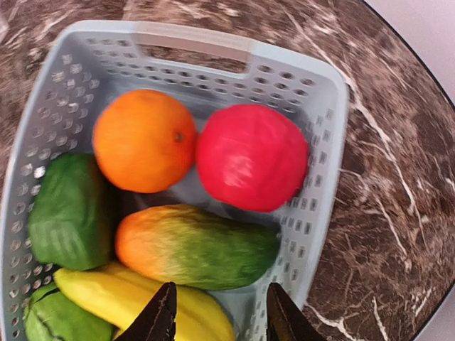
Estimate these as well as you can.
would 2 in of forward travel leave the gripper short of the orange ball located at (144,134)
Write 1 for yes and 0 for no. Answer: 1
would 1.6 in of forward travel leave the gripper short of the red ball located at (252,153)
Write 1 for yes and 0 for no. Answer: 1
which way in the cam pic up or down so the jaws face the orange ball located at (144,134) Answer: Move the hand up.
The orange ball located at (144,134) - right of the hand or not? Write 1 for yes and 0 for no. Answer: 0
